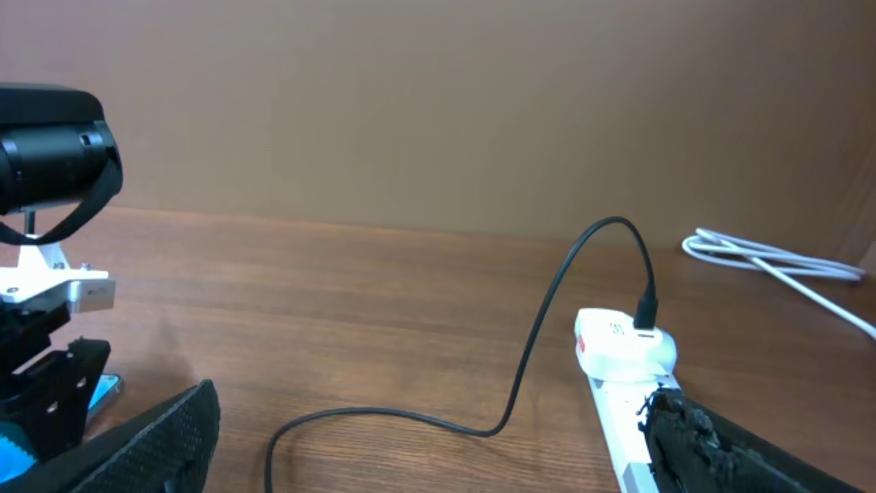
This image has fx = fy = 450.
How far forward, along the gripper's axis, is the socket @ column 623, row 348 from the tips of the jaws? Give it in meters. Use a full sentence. In the gripper's forward direction, the gap from the tips to the socket @ column 623, row 348 measures 0.199 meters.
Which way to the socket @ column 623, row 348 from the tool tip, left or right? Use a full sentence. In this image, the socket @ column 623, row 348 sits on the gripper's right.
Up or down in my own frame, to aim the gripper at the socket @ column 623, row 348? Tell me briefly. Move down.
